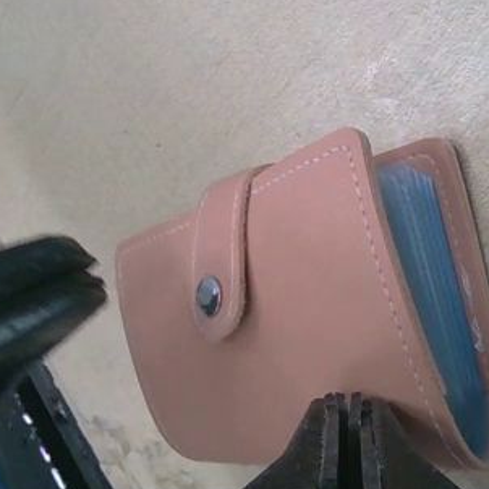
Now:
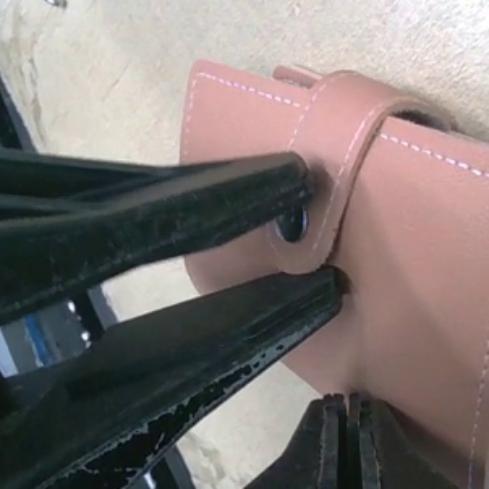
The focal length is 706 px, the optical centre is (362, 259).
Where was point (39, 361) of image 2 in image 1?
out of view
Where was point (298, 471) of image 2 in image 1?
on the gripper
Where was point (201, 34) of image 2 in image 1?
[92, 33]
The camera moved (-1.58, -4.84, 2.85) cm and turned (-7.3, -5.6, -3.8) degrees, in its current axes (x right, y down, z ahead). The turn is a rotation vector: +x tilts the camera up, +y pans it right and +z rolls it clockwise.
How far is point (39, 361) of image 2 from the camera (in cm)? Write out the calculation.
Match in image 1: out of view, so can't triangulate
Depth by eye: about 38.6 cm
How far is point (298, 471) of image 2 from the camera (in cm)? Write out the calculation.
Match in image 1: it moves with the camera, so can't triangulate
Depth by eye: about 9.6 cm
